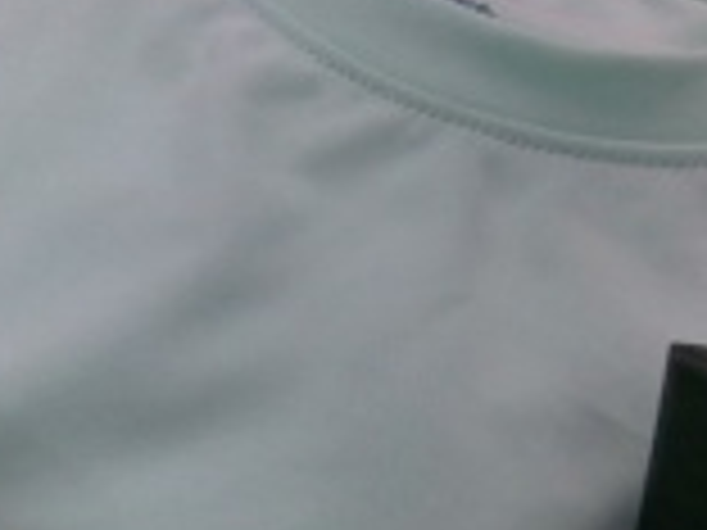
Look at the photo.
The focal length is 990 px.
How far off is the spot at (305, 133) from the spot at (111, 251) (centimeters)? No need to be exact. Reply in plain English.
Straight-line distance, the spot at (111, 251) to the spot at (305, 133): 3 cm.
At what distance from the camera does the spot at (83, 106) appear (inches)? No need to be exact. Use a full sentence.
In this image, the depth of the spot at (83, 106) is roughly 5 in.
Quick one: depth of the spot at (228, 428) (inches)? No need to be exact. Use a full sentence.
The spot at (228, 428) appears at a camera distance of 4 in.
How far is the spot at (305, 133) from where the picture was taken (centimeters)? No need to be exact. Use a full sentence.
The spot at (305, 133) appears at a camera distance of 13 cm.
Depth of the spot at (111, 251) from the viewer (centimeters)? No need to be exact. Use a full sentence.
The spot at (111, 251) is at a depth of 11 cm.
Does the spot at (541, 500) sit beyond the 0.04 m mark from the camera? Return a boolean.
true
